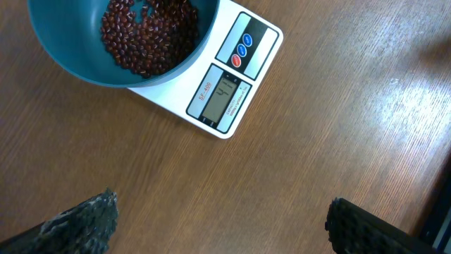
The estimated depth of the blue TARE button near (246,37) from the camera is 0.276 metres.
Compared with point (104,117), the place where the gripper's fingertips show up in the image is lower.
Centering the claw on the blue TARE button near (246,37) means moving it 0.025 metres to the right and 0.048 metres up.
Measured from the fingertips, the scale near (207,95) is 0.192 metres away.
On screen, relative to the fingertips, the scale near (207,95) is higher.
